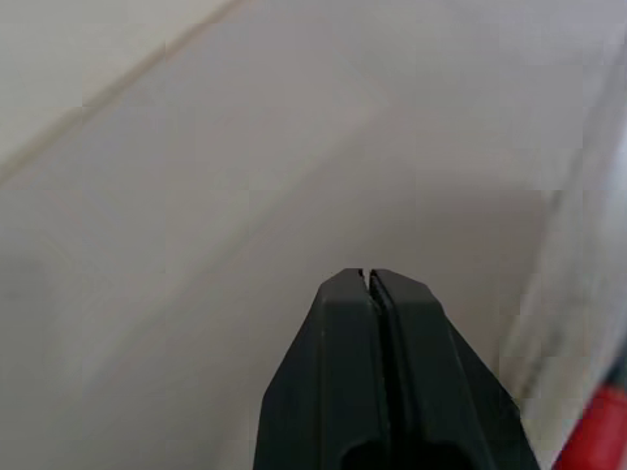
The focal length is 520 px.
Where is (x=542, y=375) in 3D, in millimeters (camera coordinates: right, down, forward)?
(33, 21, 73)

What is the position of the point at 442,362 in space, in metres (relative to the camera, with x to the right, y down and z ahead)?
(0.016, 0.016, 0.065)

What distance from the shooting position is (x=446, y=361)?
0.065 metres

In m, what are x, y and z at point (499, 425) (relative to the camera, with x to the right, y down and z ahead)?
(0.022, 0.023, 0.060)

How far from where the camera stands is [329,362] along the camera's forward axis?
6.4 cm

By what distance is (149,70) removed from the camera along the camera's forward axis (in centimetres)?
18.7

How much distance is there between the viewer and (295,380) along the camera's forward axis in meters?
0.065

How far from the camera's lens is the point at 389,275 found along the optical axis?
84 millimetres

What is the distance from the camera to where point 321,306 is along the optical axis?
0.247 feet

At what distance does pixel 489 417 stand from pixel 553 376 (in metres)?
0.017

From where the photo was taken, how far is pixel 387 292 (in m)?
0.079

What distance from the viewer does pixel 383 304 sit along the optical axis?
7.7cm

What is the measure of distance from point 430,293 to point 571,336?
0.81 inches

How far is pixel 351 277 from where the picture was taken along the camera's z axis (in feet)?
0.281
